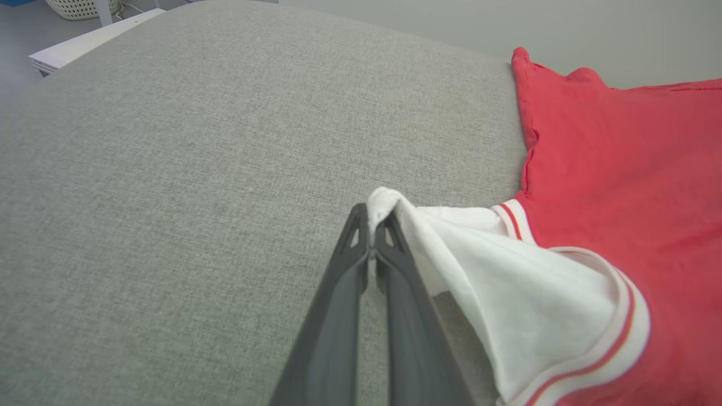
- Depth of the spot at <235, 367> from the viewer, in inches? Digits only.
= 4.4
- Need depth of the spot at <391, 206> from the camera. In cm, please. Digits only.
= 9.3
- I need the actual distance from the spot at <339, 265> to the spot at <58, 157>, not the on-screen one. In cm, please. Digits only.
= 19.5
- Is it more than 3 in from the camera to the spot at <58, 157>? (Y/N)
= Y
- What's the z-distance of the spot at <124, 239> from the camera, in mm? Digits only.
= 132
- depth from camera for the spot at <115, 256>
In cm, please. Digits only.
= 12.7
